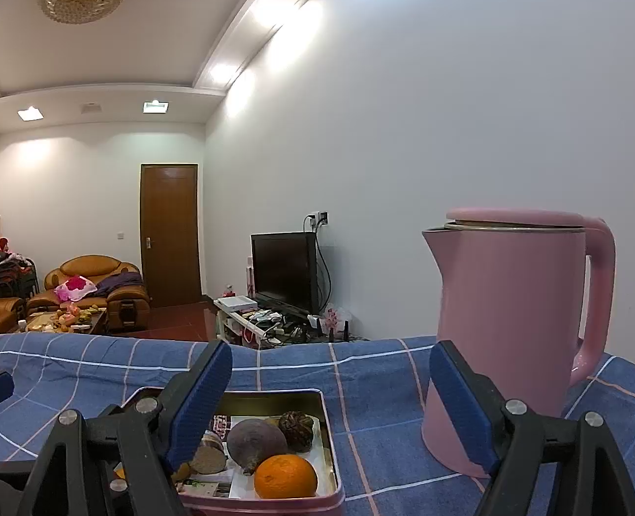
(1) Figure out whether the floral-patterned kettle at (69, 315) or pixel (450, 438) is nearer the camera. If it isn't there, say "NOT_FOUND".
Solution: NOT_FOUND
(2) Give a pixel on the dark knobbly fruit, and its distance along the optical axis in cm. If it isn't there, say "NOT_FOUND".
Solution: (295, 430), 23.7 cm
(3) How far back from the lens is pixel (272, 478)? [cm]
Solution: 16.8 cm
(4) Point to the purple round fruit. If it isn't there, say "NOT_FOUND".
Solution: (254, 442)
